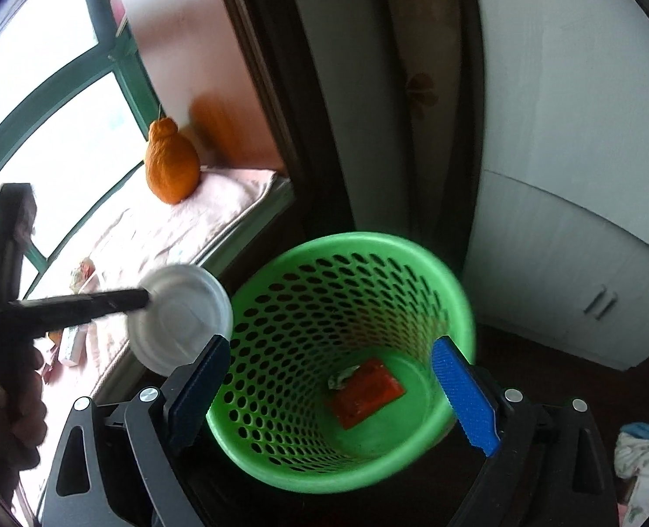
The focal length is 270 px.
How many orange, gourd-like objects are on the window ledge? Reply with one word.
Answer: One
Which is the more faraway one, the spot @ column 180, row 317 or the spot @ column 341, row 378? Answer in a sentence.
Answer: When the spot @ column 180, row 317 and the spot @ column 341, row 378 are compared by camera distance, the farther is the spot @ column 341, row 378.
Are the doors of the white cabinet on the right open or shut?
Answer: The white cabinet's doors are shut.
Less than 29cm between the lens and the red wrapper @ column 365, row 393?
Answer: No.
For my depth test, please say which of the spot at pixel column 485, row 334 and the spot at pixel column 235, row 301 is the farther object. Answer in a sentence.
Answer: When the spot at pixel column 485, row 334 and the spot at pixel column 235, row 301 are compared by camera distance, the farther is the spot at pixel column 485, row 334.
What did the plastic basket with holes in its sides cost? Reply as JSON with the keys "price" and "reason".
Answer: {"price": null, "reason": "The photo can't show what the basket cost."}
